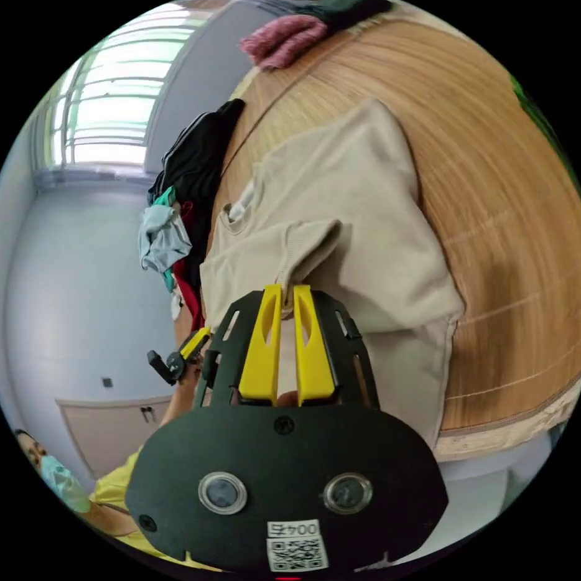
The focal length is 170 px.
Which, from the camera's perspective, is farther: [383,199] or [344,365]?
[383,199]

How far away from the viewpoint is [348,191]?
0.172 meters

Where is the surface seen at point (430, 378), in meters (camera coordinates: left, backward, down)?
(-0.124, -0.112, 0.077)

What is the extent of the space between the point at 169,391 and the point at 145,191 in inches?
108.24

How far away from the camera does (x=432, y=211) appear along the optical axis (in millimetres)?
131

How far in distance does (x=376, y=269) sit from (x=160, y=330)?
2.293 metres

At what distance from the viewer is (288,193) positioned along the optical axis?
0.268 m

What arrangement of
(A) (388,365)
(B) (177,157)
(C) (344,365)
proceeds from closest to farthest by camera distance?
(C) (344,365) → (A) (388,365) → (B) (177,157)

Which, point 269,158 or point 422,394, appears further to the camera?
point 269,158

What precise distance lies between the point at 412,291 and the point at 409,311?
0.017m

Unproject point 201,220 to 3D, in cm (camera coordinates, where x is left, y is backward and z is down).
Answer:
(36.9, -63.1, -29.2)

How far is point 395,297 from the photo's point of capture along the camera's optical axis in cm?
13.5

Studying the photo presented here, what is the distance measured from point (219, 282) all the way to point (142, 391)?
2101 mm

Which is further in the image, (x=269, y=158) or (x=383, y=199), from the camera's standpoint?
(x=269, y=158)

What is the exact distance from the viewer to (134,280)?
157.9cm

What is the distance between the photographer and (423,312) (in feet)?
0.377

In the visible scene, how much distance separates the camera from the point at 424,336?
0.122 metres

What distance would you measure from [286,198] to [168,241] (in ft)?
2.147

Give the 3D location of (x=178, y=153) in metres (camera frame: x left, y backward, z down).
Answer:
(0.496, -0.533, -0.618)

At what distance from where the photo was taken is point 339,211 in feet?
0.601

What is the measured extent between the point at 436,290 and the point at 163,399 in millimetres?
2412

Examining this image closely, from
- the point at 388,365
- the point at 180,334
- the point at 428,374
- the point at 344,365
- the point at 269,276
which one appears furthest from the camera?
the point at 180,334

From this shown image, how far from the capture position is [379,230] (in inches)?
5.80
